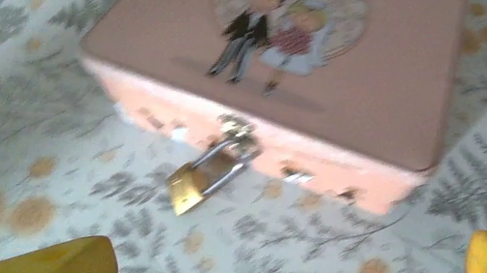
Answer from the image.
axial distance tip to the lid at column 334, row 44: 0.19 m
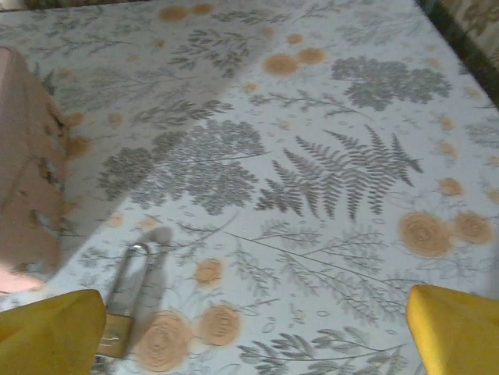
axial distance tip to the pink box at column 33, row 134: 0.17 m
